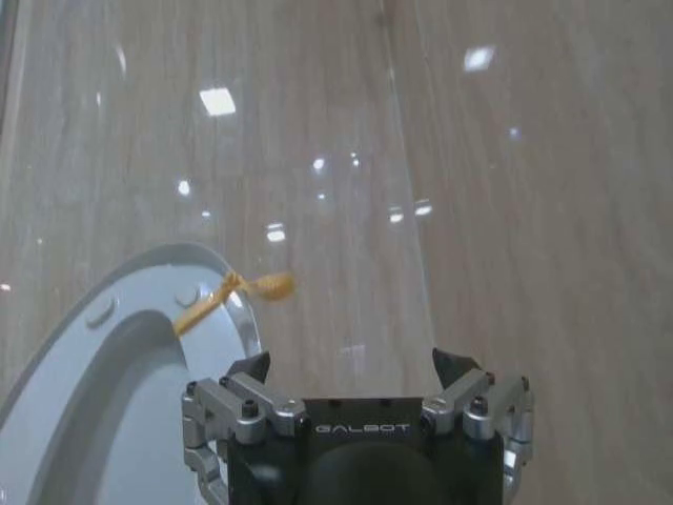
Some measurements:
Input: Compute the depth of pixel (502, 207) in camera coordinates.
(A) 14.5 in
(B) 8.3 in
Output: A
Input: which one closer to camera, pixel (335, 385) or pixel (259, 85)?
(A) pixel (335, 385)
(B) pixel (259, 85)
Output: A
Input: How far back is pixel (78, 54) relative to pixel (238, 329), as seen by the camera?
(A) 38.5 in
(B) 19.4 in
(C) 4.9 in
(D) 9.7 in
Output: B
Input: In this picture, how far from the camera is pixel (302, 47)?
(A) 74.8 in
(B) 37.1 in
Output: B
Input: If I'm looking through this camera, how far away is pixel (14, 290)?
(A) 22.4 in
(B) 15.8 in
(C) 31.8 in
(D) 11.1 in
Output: C
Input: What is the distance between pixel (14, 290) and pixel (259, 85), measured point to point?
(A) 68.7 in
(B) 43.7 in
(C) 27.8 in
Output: C
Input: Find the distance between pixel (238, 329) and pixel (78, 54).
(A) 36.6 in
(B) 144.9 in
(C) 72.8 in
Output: A
